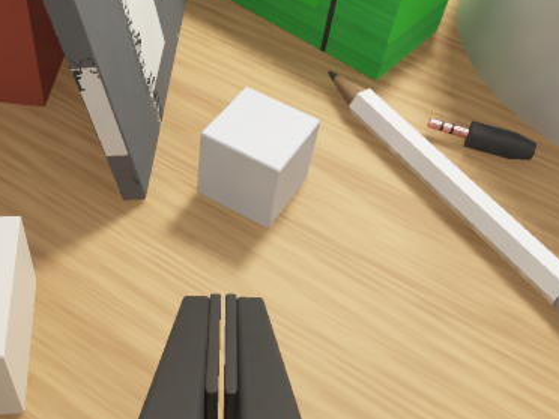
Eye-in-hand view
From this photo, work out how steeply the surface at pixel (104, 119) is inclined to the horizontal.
90 deg.
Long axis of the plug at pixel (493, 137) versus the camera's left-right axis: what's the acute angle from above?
16 deg.
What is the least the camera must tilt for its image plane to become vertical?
49 deg.
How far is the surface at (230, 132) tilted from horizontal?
0 deg.
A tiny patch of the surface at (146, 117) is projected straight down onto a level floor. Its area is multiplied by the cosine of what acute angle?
77 deg.
